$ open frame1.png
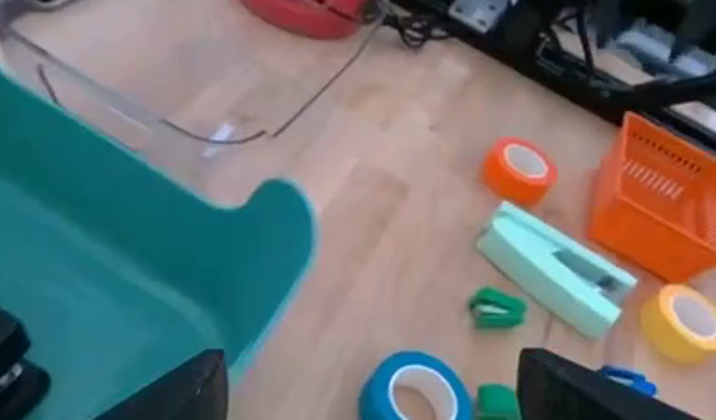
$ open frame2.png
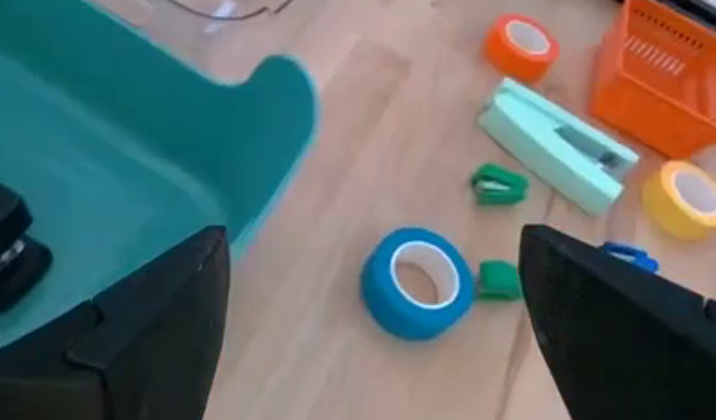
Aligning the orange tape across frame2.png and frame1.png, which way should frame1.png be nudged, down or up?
Up.

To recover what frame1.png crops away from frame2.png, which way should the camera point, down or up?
Down.

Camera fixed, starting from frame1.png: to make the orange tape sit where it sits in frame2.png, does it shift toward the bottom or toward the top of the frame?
Toward the top.

